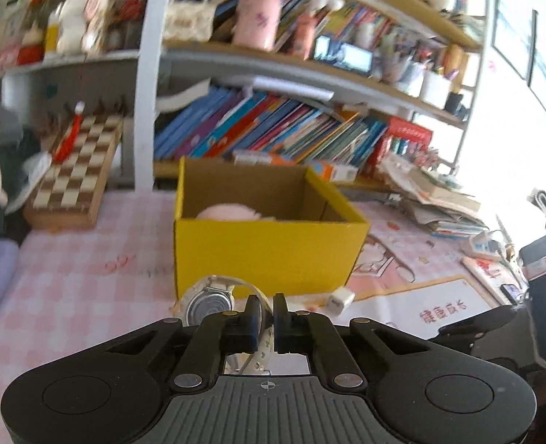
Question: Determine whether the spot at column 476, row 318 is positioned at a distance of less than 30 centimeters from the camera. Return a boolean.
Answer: true

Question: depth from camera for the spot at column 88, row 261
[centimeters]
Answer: 33.6 centimeters

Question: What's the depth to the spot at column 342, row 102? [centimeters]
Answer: 83.3 centimeters

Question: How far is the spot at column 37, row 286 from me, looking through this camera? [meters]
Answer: 0.265 meters

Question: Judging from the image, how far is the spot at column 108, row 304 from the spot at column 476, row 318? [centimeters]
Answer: 40.3 centimeters

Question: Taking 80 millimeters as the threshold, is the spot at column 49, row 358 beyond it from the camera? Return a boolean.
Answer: true

